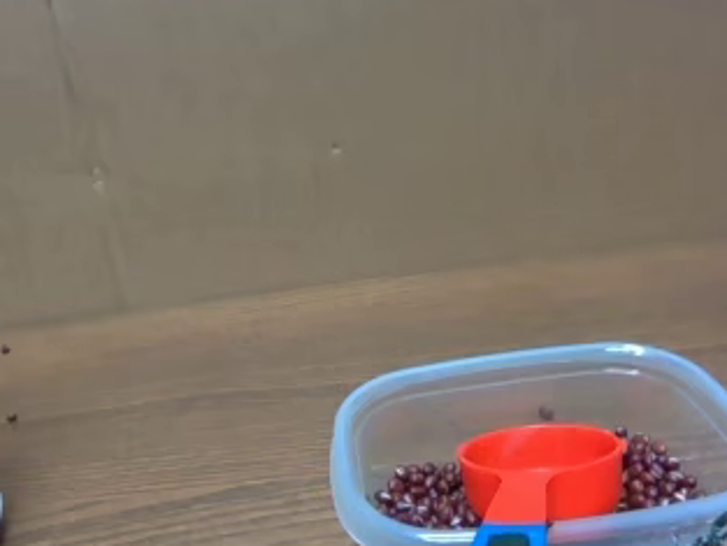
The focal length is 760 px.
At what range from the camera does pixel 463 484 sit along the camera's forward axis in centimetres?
33.8

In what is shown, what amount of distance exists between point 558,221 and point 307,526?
360mm

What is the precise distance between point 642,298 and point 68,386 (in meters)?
0.41

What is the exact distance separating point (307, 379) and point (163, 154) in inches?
8.67

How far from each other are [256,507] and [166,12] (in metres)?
0.36

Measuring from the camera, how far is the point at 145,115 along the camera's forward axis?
1.867 feet

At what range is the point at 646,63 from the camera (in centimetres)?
58.3

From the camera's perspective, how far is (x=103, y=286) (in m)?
0.62

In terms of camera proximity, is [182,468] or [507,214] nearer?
[182,468]

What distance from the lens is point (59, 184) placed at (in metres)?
0.58

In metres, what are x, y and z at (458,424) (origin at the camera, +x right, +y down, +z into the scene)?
(0.043, 0.070, 0.351)

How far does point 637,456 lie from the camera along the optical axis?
0.34 m

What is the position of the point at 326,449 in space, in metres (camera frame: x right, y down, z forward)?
(-0.021, 0.099, 0.420)

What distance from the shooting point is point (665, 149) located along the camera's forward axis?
0.61 meters

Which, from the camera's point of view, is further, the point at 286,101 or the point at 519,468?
the point at 286,101

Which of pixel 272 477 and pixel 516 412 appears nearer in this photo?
pixel 516 412

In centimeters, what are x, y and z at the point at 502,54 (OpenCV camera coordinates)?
(10.0, -15.9, 57.3)

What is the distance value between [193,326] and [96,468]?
17.6 cm

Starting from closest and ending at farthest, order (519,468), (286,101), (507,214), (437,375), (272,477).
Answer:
(519,468)
(437,375)
(272,477)
(286,101)
(507,214)

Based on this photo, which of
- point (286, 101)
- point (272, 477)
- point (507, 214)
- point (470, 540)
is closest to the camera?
point (470, 540)

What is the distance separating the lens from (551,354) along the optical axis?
34.7 centimetres

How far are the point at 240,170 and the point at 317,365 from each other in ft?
0.58

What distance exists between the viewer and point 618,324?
0.52 metres
